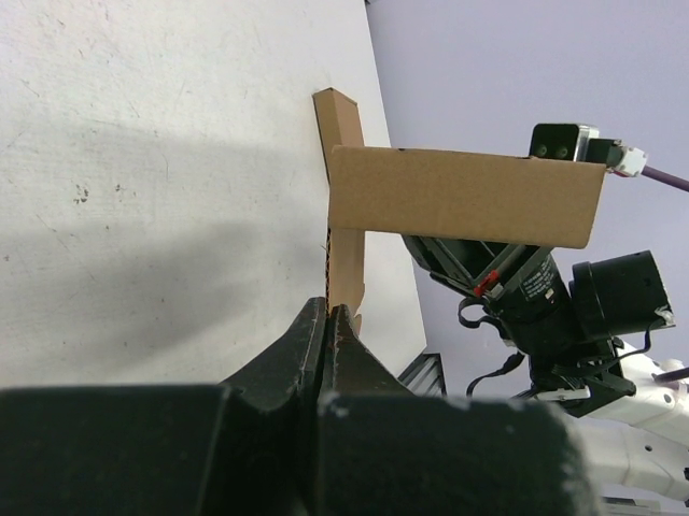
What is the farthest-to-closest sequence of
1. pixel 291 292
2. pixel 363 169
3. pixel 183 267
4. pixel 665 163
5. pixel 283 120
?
pixel 665 163 → pixel 283 120 → pixel 291 292 → pixel 183 267 → pixel 363 169

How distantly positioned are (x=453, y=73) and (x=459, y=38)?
0.214ft

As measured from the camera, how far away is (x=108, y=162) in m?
0.267

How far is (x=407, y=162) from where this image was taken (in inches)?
5.06

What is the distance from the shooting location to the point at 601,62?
2.290 feet

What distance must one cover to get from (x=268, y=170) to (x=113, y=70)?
0.171 m

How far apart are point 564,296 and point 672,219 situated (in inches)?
20.09

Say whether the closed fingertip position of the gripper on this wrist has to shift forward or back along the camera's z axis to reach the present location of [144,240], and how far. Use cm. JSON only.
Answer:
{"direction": "forward", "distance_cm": 13.4}

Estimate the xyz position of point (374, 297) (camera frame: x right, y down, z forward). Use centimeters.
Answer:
(4.7, 5.0, 62.1)

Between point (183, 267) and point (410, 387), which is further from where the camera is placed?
point (410, 387)

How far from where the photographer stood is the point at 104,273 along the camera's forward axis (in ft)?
0.832

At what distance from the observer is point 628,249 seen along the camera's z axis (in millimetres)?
696

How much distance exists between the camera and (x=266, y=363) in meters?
0.089

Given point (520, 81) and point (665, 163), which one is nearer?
point (665, 163)

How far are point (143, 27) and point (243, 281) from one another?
0.208 m

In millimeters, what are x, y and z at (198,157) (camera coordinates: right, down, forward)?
(-116, -85, 340)

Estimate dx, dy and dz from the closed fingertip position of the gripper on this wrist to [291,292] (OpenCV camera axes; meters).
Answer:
(-0.047, 0.013, 0.281)

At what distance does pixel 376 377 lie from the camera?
0.082 metres

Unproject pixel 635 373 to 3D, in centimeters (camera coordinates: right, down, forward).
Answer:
(25.2, 9.5, 35.9)

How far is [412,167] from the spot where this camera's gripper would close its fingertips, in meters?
0.057

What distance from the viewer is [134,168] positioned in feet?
0.932

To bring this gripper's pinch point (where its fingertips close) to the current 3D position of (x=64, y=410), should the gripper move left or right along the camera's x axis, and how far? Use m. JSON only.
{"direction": "left", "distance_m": 0.017}

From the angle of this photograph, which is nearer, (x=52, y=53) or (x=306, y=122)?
(x=52, y=53)

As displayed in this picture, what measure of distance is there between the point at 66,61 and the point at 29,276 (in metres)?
0.133

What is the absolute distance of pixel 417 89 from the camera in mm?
839

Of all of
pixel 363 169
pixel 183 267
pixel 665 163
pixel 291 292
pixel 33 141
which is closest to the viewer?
pixel 363 169

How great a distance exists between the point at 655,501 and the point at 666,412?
412 millimetres
